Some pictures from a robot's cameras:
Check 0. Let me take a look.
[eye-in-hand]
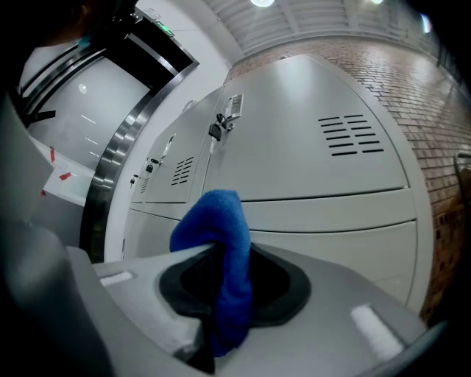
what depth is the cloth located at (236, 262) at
8 centimetres, roughly.

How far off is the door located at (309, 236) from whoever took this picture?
Close to 8 centimetres.

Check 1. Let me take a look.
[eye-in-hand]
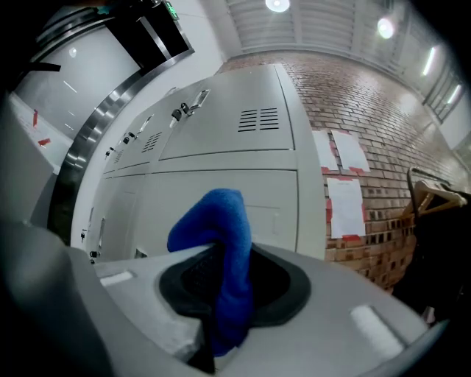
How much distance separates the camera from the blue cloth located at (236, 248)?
It's 9 centimetres away.

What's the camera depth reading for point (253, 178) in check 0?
About 13 centimetres from the camera.

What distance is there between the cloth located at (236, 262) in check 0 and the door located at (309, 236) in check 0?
Around 7 centimetres.

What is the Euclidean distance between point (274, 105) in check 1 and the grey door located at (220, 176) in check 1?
My estimate is 17 centimetres.

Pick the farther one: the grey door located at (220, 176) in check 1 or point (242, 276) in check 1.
The farther one is the grey door located at (220, 176) in check 1.

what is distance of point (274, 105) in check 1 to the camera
Its depth is about 18 centimetres.

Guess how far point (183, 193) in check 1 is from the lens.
Maybe 16 centimetres.

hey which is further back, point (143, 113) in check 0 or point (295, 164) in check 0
It's point (143, 113) in check 0.

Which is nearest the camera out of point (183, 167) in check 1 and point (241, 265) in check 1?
Point (241, 265) in check 1 is closest.

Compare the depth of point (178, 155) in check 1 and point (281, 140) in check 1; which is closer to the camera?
Point (281, 140) in check 1 is closest.

